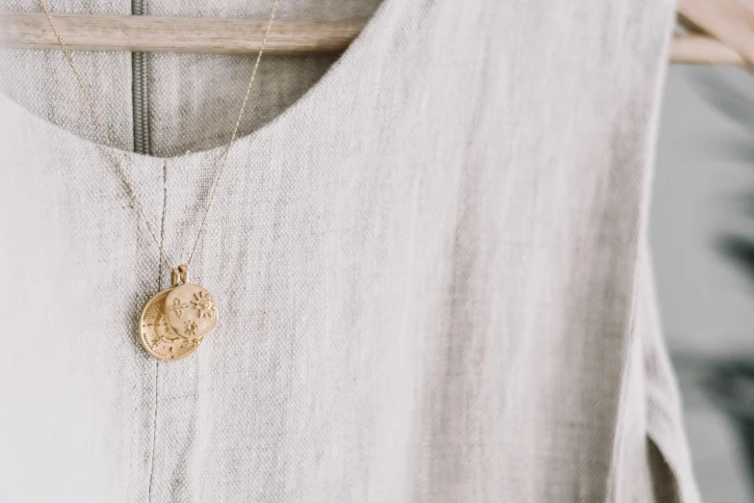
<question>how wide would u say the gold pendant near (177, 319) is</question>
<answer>2.2cm.</answer>
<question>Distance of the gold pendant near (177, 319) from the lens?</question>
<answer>20.5cm.</answer>
